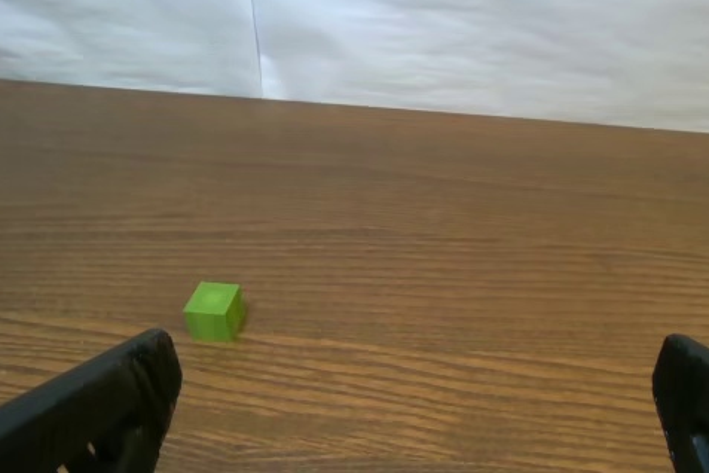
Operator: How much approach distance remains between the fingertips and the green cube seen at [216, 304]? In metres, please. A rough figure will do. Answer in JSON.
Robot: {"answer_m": 0.17}
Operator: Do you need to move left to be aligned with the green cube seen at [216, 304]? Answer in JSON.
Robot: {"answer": true}
